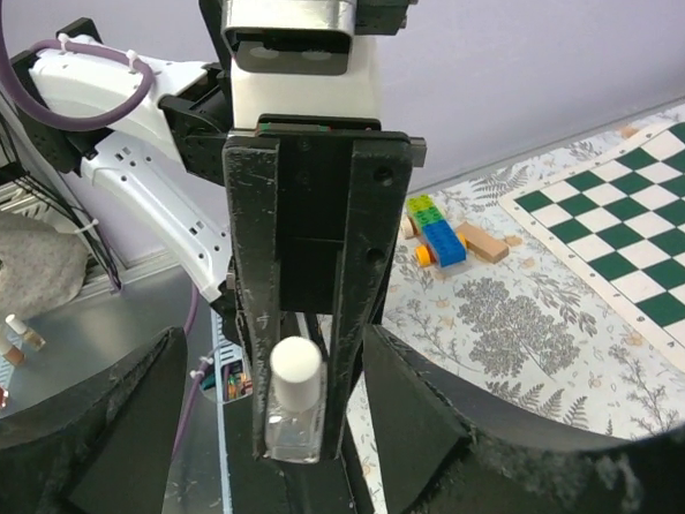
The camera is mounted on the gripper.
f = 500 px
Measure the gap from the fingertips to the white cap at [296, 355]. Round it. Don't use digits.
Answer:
one centimetre
